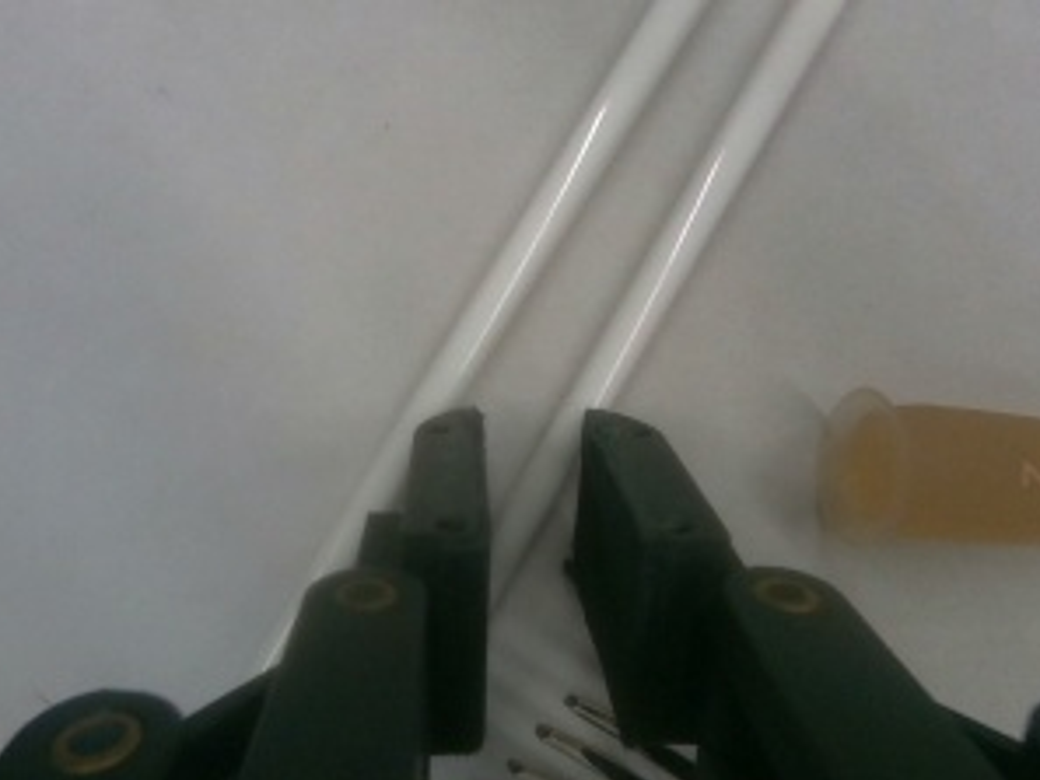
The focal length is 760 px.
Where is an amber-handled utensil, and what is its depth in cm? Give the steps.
Location: (1017, 473)
Opposite edges: (1009, 545), (1013, 419)
Size in pixels = √((1013 - 1009)² + (545 - 419)²) = 126 px
Real size ≈ 1.6 cm
Distance from the camera = focal length × real size / size in pixels = 760 × 1.6 / 126 = 9.7 cm
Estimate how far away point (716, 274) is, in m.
0.113
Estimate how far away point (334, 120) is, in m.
0.115
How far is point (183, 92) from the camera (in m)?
0.116
